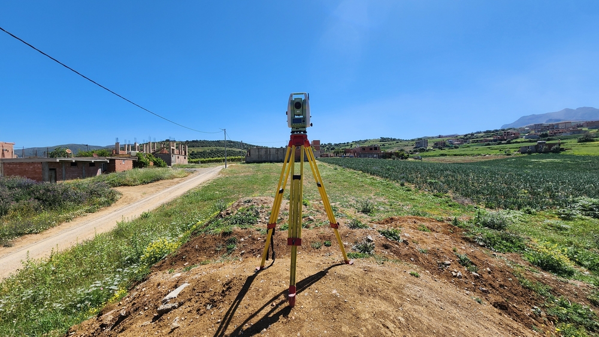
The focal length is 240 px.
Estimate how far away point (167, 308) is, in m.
3.471
